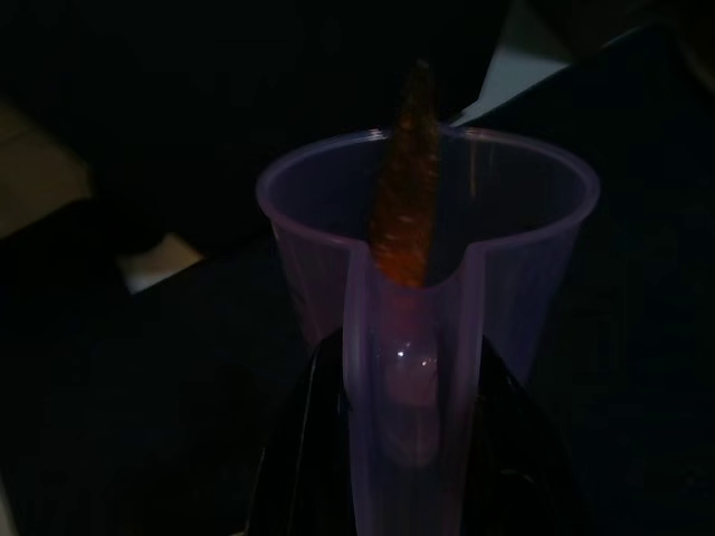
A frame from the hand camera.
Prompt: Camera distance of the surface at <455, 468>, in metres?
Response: 0.080 m, roughly.

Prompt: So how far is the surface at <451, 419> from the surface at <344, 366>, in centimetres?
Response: It's about 2.1 cm.

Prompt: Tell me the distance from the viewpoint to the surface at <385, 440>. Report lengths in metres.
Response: The camera is 0.091 m from the surface at <385, 440>.

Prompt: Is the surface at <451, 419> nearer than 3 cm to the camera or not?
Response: No

